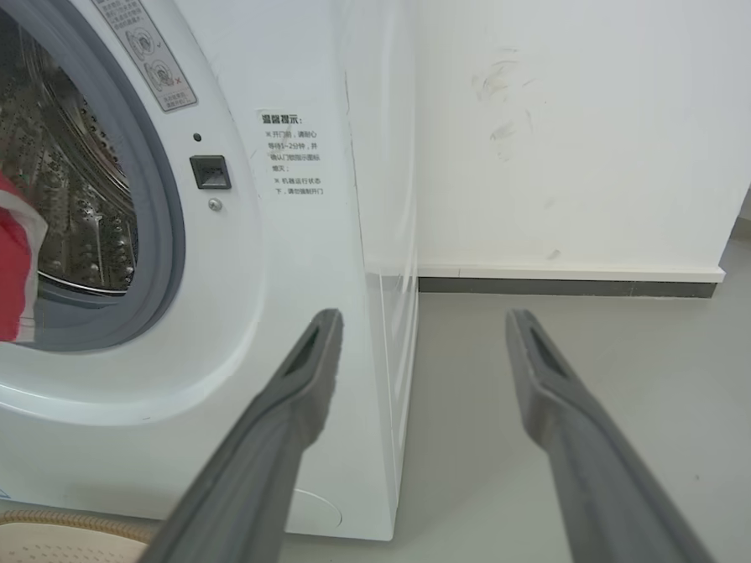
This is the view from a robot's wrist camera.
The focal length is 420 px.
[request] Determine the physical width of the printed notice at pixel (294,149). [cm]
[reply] 3.3 cm
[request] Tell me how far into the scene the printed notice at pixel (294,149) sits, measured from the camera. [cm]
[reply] 24.3 cm
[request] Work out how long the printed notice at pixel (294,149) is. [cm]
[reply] 4.9 cm
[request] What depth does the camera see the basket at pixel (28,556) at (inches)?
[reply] 17.3 in
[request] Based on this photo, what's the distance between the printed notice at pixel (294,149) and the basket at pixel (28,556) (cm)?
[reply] 56.1 cm
